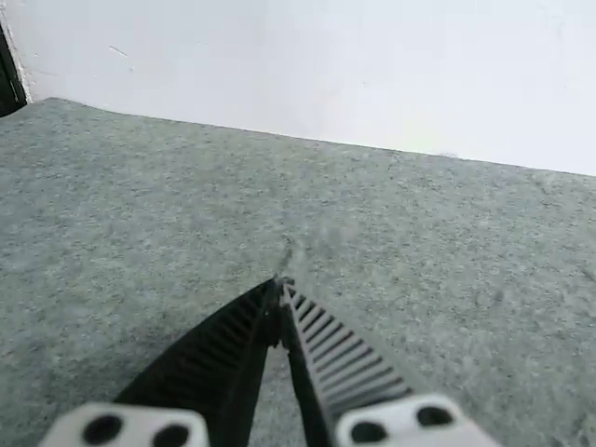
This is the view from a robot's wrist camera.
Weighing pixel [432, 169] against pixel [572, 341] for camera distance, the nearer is pixel [572, 341].
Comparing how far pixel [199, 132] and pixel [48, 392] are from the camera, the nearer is pixel [48, 392].
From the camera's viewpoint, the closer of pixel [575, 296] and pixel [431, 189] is pixel [575, 296].
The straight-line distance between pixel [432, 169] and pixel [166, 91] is 0.304 metres.
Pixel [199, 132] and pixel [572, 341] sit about 0.391 metres from each other.
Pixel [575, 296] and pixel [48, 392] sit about 0.327 metres from each other.
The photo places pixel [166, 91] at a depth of 0.477 metres.
